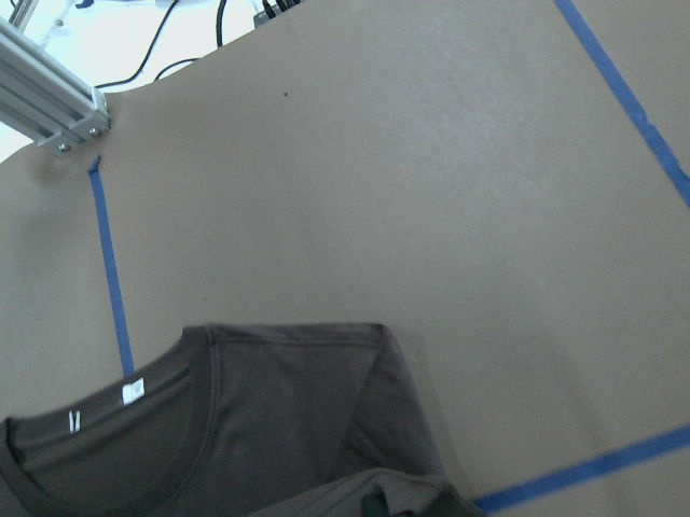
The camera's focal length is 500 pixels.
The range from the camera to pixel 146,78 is 605 millimetres.
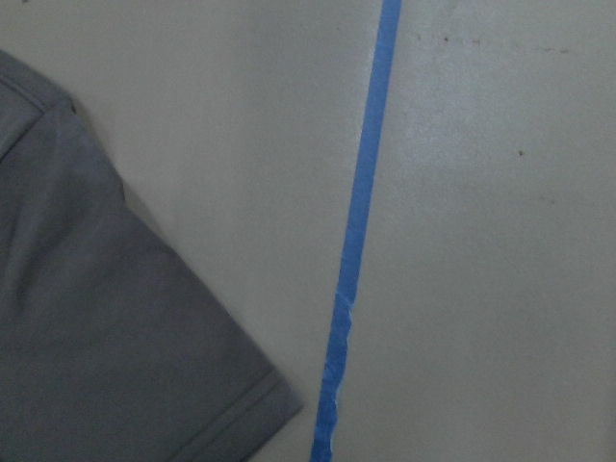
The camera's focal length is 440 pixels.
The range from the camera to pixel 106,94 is 250 millimetres.
